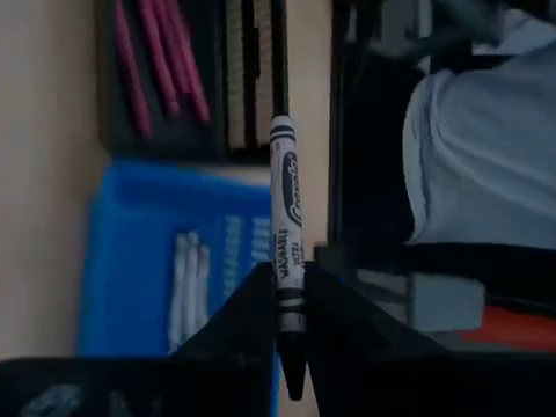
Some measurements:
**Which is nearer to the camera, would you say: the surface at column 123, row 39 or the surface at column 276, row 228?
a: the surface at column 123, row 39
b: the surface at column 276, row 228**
b

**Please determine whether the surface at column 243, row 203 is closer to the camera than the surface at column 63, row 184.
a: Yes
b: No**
b

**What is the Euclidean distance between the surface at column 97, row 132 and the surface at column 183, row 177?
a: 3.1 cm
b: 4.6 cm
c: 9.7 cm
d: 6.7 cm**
d

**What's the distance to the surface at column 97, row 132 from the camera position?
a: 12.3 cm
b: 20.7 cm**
b

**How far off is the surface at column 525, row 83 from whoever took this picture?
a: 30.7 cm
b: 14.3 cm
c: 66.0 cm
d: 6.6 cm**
c

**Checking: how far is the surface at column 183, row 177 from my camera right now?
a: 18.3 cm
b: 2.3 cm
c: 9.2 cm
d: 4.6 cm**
a

